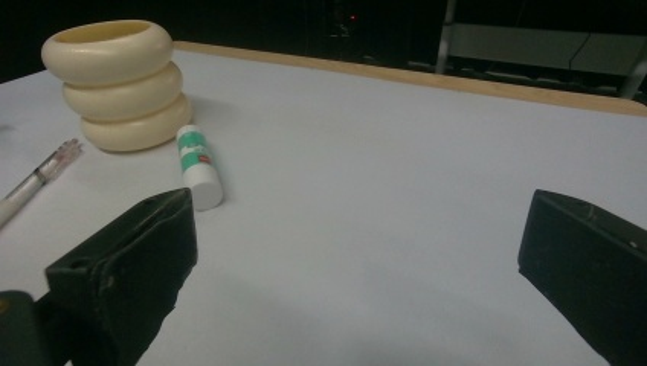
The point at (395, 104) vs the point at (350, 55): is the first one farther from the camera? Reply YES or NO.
NO
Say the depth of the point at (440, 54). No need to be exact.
159 centimeters
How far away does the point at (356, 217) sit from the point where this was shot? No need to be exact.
23 centimeters
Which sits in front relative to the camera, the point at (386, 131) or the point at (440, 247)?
the point at (440, 247)
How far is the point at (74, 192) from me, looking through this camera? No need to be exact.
27 centimeters
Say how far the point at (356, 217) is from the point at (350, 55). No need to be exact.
195 centimeters
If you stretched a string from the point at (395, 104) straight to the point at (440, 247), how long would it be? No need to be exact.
21 centimeters
